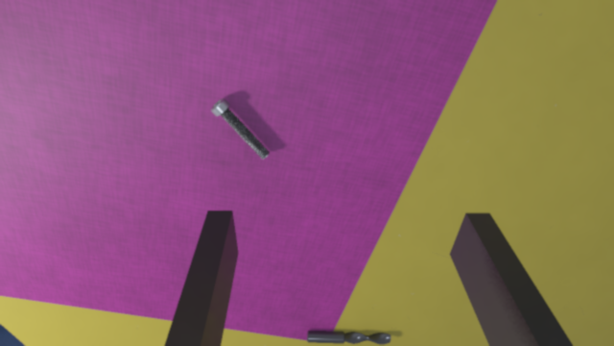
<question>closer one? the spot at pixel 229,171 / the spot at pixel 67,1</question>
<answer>spot at pixel 67,1</answer>
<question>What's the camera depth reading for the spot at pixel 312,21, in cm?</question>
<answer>20.6</answer>
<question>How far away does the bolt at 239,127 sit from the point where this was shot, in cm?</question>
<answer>23.7</answer>
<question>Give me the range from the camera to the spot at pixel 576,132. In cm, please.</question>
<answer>24.5</answer>
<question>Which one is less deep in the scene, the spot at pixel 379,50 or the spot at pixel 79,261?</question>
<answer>spot at pixel 379,50</answer>
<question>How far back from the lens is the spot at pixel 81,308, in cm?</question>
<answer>37.2</answer>
